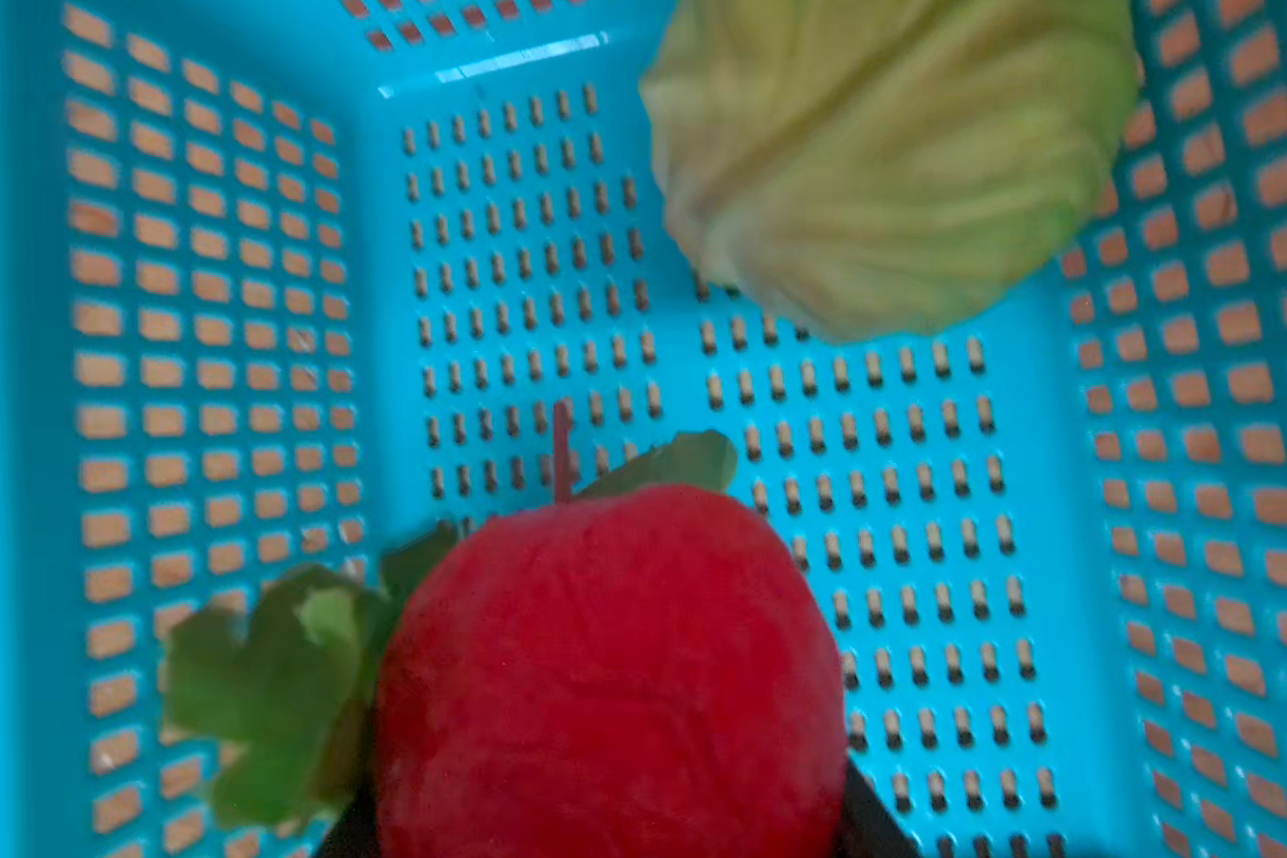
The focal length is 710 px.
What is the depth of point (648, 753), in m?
0.066
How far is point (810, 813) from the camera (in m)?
0.070
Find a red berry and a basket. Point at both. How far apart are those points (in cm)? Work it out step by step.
Red berry: at (612, 758), depth ≈ 6.6 cm
Basket: at (1217, 538), depth ≈ 14.4 cm
Offset in the image plane ≈ 12.3 cm
Depth offset = 14.4 − 6.6 = 7.8 cm
Straight-line distance = √(offset in the image plane² + depth offset²) = √(12.3² + 7.8²) = 14.6 cm
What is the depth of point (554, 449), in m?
0.217
